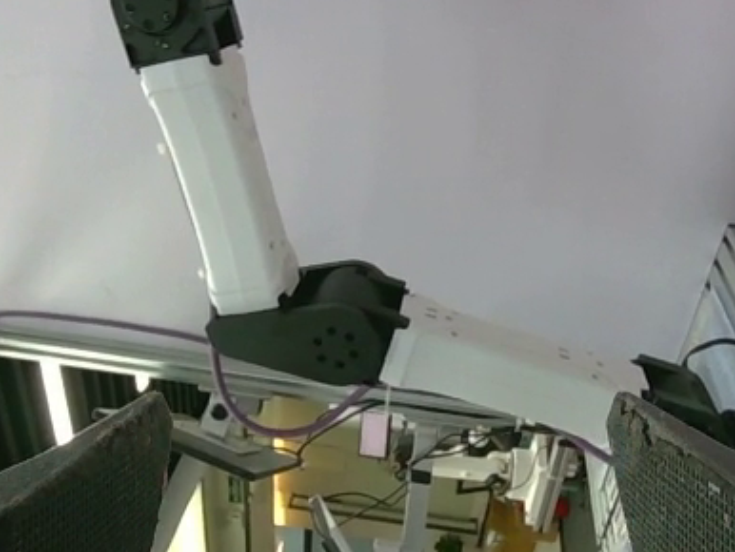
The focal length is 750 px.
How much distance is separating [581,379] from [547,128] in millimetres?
338

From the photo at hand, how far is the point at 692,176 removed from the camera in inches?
30.75

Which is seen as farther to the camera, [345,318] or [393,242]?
[393,242]

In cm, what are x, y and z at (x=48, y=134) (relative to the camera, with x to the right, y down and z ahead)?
(-36.5, -16.2, 87.0)

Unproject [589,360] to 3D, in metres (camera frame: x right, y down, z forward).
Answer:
(0.168, 0.064, 0.555)

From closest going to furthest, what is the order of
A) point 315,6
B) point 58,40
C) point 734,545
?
1. point 734,545
2. point 315,6
3. point 58,40

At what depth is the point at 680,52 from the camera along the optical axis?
2.344 feet

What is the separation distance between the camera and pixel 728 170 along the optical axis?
771 mm

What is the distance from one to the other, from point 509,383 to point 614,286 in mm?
387

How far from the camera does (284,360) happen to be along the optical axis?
533 mm

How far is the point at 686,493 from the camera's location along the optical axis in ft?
0.34

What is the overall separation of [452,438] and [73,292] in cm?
53.9

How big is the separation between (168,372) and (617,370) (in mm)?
643

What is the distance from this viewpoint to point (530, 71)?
74.7cm

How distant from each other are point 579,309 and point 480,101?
0.937 ft

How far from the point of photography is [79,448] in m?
0.11

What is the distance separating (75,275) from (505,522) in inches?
216.38

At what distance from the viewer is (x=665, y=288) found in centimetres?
85.9

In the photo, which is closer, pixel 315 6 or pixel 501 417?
pixel 315 6

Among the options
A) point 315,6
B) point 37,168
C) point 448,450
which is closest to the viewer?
point 315,6

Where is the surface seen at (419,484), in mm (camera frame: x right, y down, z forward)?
(71, 281, 991)

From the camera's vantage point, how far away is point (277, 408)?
102.0cm

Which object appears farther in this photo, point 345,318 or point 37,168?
point 37,168
